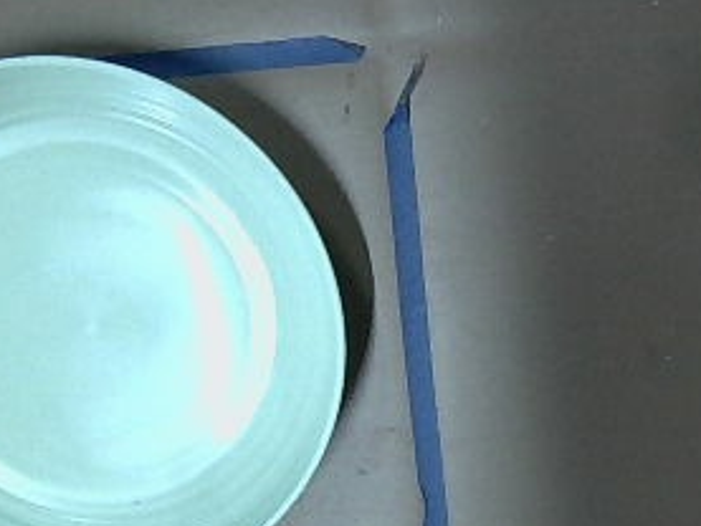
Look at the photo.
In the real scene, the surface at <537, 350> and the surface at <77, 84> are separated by 18.9 cm, point to point.
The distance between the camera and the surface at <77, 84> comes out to 42.3 cm.
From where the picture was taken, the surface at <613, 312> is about 42.4 cm away.
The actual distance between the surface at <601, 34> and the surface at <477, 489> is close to 17.6 cm.
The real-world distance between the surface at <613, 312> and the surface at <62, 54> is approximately 22.0 cm.
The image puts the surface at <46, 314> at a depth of 45.3 cm.
